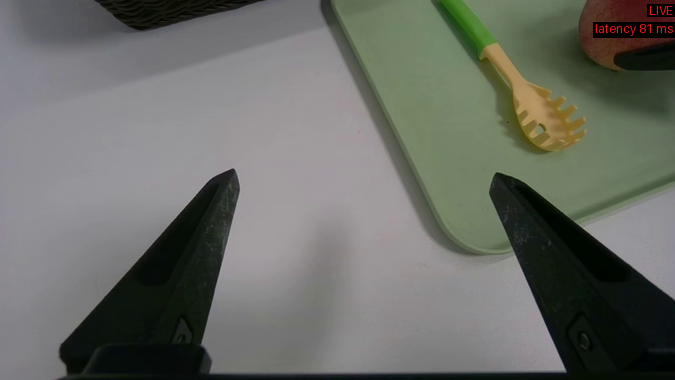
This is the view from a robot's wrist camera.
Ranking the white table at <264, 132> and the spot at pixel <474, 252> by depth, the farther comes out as the white table at <264, 132>.
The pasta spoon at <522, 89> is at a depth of 25 cm.
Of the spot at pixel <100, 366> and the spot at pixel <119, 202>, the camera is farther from the spot at pixel <119, 202>.
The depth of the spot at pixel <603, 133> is 25 cm.
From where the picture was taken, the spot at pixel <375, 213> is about 23 cm away.
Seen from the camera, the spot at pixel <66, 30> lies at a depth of 28 cm.
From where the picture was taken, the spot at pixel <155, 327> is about 6 cm away.
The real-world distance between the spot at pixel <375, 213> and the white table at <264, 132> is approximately 10 cm.
